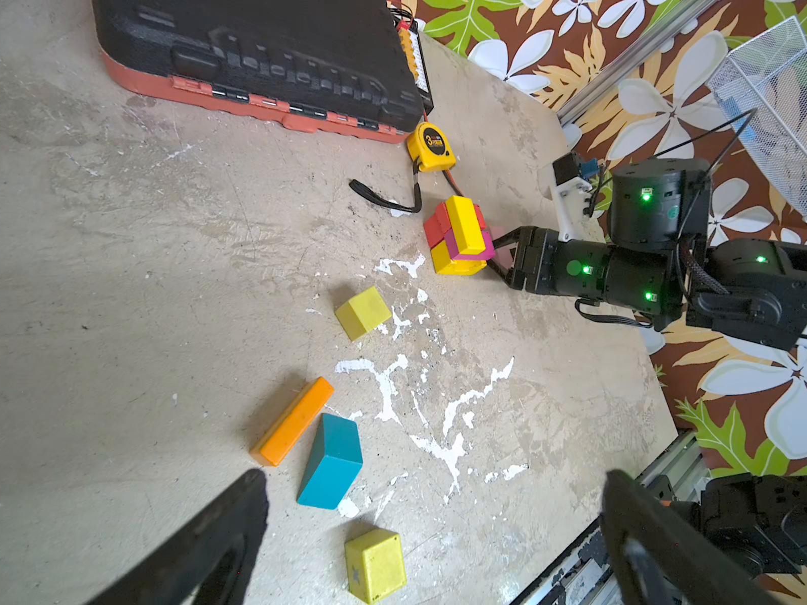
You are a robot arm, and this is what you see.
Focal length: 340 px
Query: Relative to the tower, does the teal block at (331, 460) belong to the foreground or the background of the shot?
Result: The foreground.
Query: Would at least one of these be false in the camera view: 'the teal block at (331, 460) is left of the gripper', 'the gripper is right of the teal block at (331, 460)'?
Result: No.
Query: If a vertical line swept across the image from left to right, which would it hit last: the tower or the teal block at (331, 460)?
Result: The tower.
Query: If the camera faces along -z, as in OpenGL, which would have the larger z coordinate, the teal block at (331, 460) or the tower?
Result: The teal block.
